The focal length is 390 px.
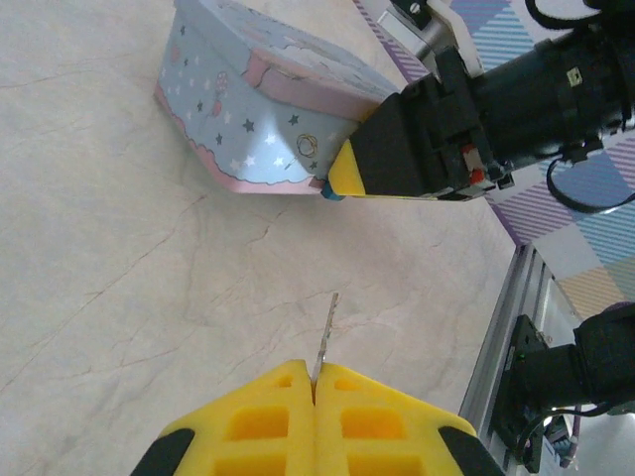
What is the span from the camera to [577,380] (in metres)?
0.388

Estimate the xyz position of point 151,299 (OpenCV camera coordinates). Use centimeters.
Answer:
(-9.1, 3.4, 21.9)

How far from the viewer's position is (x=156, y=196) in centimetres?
24.9

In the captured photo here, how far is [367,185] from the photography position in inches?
8.93

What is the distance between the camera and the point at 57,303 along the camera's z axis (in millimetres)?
189

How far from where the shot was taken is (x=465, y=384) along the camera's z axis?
0.383m

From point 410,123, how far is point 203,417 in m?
0.188

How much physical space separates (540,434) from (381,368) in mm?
239

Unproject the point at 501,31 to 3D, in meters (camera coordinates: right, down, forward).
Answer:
(0.293, -0.322, 0.596)

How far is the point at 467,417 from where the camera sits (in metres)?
0.360

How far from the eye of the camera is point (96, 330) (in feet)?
0.641

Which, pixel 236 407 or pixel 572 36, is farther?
pixel 572 36

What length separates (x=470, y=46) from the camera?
0.213 meters

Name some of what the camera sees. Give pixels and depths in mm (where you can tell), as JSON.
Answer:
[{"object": "key", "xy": [326, 332]}, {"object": "padlock", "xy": [332, 194], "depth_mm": 266}]

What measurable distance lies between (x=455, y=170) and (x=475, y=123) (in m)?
0.023

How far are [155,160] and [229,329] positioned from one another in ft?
0.404

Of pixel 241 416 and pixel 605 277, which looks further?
pixel 605 277

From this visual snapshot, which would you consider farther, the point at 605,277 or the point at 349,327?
the point at 605,277
